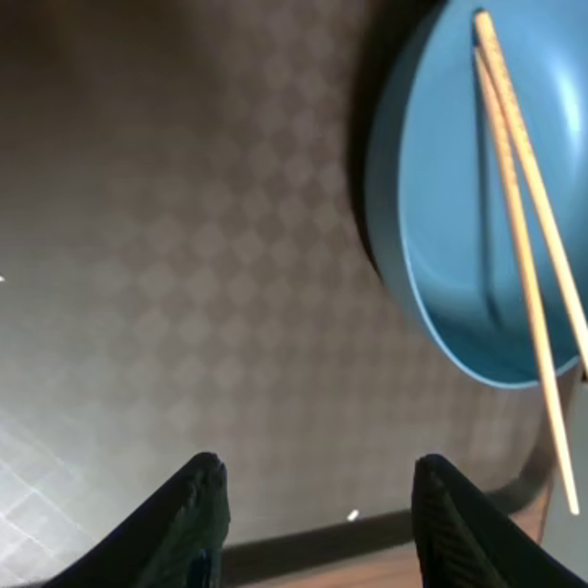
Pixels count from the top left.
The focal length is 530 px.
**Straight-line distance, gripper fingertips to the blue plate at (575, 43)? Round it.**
0.28 m

